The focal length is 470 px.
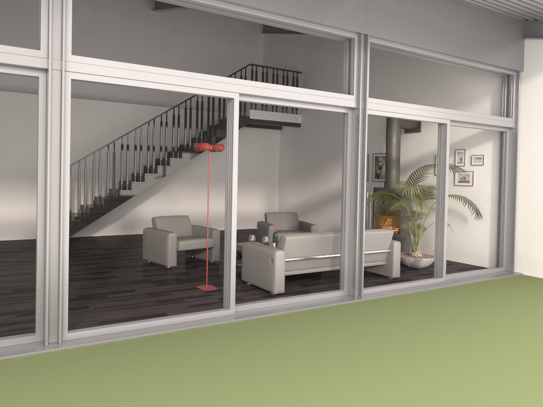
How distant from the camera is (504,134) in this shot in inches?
284

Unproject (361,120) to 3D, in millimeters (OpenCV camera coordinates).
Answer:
(1051, -758, 5494)

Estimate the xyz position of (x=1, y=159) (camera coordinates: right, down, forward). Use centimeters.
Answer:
(-541, -51, 942)

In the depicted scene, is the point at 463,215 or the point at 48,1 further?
the point at 463,215

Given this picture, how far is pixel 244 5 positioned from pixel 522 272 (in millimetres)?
5688

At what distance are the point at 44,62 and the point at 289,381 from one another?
3.04 meters

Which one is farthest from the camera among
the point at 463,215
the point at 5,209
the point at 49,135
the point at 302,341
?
the point at 5,209

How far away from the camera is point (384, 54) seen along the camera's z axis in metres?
9.57

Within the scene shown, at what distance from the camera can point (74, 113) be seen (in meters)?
10.1

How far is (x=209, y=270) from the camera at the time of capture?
692 cm

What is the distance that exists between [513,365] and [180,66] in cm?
1078

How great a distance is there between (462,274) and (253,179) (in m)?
6.79

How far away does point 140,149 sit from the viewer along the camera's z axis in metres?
9.90

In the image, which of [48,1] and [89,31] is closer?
[48,1]

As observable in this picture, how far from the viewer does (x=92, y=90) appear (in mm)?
11245

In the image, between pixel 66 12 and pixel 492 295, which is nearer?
pixel 66 12

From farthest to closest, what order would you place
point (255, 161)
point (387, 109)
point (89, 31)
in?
point (255, 161) → point (89, 31) → point (387, 109)

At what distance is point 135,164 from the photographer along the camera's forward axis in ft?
32.3

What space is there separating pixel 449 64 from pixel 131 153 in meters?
7.16

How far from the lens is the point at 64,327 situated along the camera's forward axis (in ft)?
12.6

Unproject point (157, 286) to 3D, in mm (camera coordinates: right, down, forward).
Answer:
(-1415, 1265, 5845)

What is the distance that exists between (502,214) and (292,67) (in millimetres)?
6939

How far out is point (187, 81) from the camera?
4.34 meters
